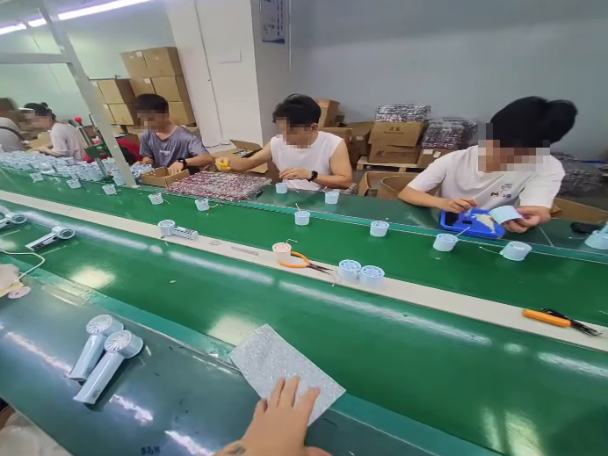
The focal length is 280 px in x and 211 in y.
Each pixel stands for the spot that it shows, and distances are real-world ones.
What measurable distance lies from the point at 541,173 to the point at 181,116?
4.018m

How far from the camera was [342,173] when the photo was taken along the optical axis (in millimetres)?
1408

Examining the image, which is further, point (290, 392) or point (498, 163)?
point (498, 163)

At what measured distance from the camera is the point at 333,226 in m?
1.094

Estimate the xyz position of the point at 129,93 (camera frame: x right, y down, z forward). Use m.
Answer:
(-2.392, -2.456, 3.409)

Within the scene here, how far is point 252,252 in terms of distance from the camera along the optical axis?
0.901 meters

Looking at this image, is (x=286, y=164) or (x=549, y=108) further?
(x=286, y=164)

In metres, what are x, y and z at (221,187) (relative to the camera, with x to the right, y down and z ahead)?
(-0.416, -0.273, 1.347)

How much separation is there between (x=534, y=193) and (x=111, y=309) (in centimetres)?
149.9

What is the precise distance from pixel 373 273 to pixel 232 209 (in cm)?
71.3

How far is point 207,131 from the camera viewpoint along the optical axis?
3773mm

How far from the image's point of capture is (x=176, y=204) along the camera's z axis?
1.223 m

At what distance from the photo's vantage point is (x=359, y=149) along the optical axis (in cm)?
391.9

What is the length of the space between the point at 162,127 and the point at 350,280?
1.835 metres

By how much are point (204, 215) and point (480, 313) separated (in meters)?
0.996

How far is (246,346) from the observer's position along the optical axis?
59.5cm

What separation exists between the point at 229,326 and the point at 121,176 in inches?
53.47

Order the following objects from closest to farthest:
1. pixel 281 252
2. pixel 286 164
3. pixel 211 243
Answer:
pixel 281 252, pixel 211 243, pixel 286 164

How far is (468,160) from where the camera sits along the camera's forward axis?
1.265 meters

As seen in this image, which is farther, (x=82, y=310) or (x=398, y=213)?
(x=398, y=213)

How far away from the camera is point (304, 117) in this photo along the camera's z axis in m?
1.268

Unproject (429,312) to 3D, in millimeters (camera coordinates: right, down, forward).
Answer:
(286, 259, 715)

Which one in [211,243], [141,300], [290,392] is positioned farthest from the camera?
[211,243]
